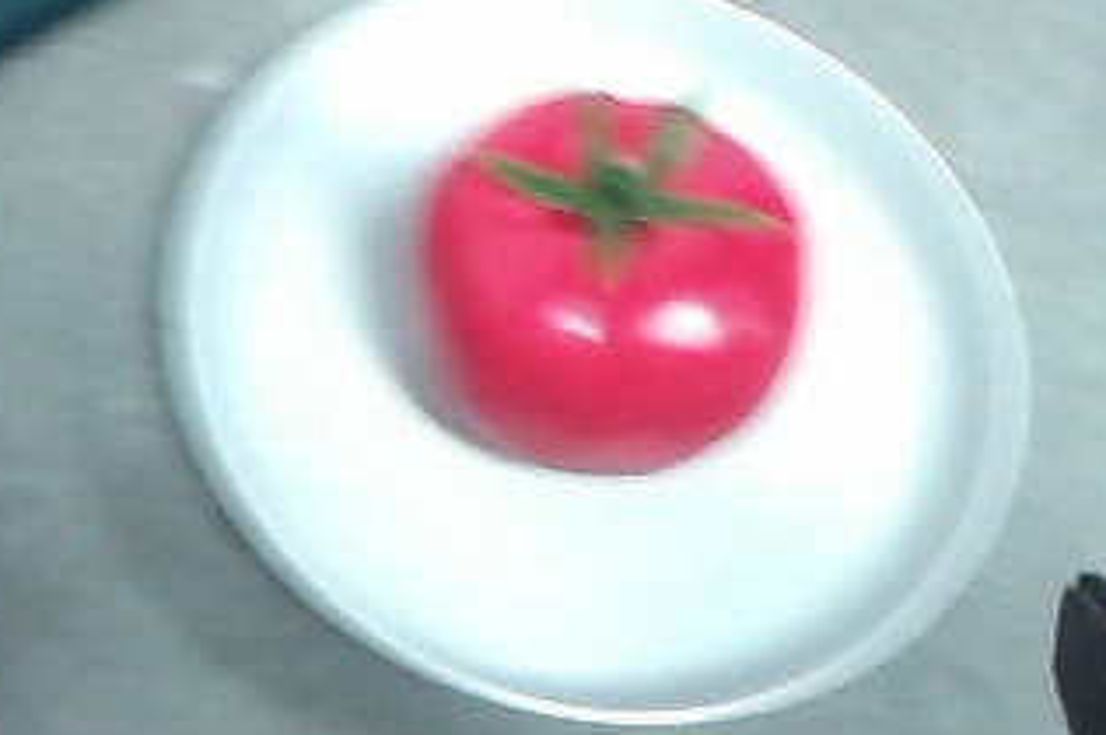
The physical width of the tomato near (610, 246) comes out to 7.2 cm.
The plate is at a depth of 33.2 cm.
